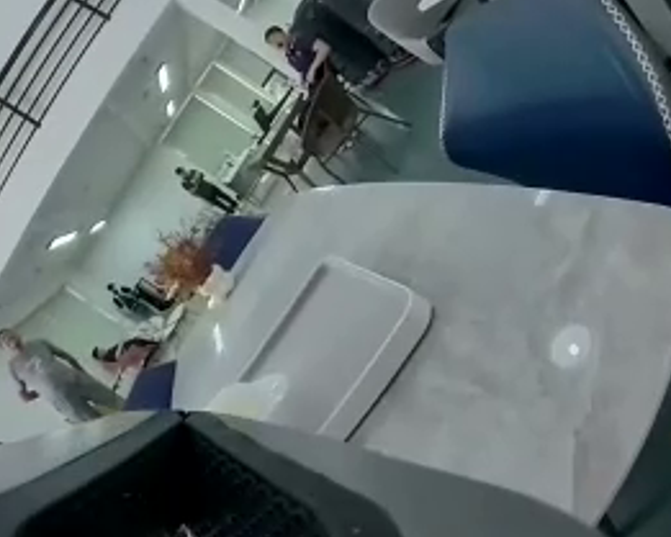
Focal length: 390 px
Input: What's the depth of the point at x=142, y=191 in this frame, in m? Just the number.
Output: 4.913
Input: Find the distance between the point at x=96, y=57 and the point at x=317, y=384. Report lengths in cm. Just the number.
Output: 426.2
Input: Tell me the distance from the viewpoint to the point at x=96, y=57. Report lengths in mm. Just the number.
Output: 3143
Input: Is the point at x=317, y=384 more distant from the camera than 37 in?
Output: No
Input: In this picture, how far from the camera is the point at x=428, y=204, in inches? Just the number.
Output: 21.0
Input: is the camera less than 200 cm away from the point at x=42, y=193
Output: No
